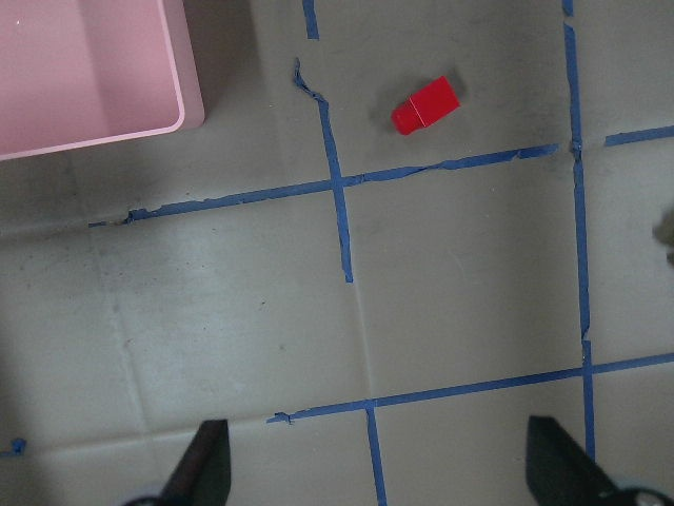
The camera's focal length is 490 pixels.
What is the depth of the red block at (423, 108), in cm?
42.0
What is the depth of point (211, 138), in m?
0.47
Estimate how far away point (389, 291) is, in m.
0.51
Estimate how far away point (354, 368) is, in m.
0.52
